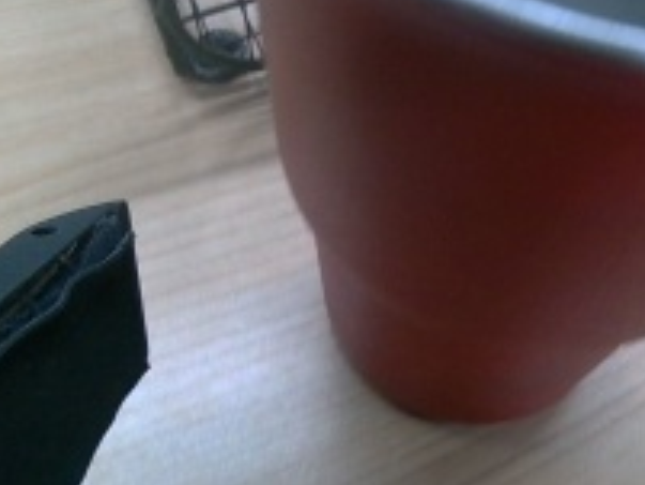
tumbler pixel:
(x=569, y=133)
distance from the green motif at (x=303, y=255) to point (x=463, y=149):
Not in view.
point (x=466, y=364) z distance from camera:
123 millimeters.
